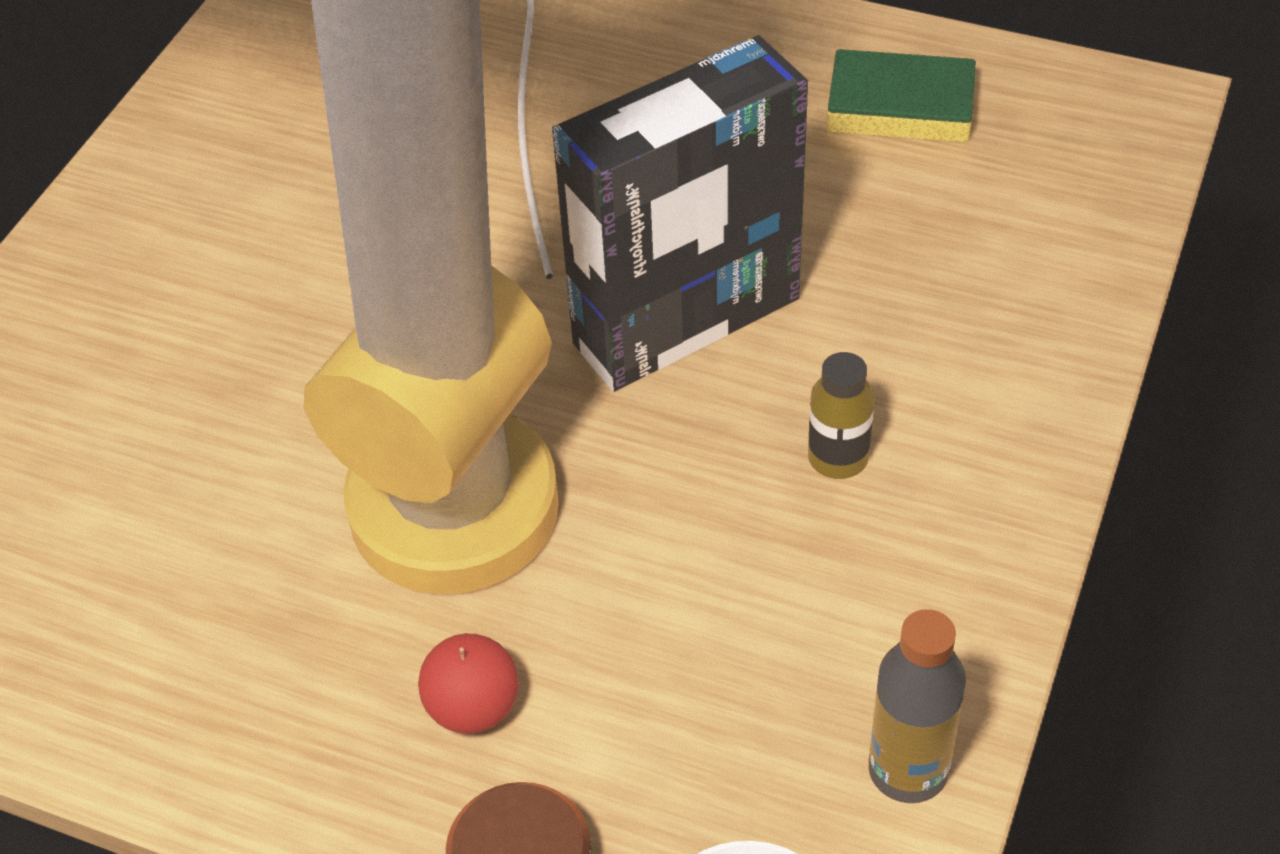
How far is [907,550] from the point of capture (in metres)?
1.261

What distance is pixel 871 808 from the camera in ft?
3.743

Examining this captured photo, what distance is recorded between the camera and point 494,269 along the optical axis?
1.173 metres

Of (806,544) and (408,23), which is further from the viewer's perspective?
(806,544)

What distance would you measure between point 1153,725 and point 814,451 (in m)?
0.790

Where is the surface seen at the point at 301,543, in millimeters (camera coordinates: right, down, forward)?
(-231, 80, 1284)

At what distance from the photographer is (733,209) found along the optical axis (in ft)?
4.248

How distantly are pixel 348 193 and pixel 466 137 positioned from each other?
77mm

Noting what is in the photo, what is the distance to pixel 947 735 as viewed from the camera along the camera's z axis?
109.0cm

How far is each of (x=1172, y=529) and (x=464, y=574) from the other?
1088 millimetres

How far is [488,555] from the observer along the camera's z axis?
48.43 inches

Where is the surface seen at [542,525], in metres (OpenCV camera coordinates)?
(-0.065, 0.066, 1.254)

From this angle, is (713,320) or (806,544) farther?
(713,320)

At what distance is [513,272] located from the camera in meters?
1.440

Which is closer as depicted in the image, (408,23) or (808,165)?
(408,23)

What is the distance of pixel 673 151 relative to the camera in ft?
4.002

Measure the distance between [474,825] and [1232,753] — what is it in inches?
41.31

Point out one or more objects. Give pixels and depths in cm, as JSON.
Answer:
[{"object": "bottle", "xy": [841, 417], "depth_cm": 125.2}, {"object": "sponge", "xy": [901, 95], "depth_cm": 151.3}]
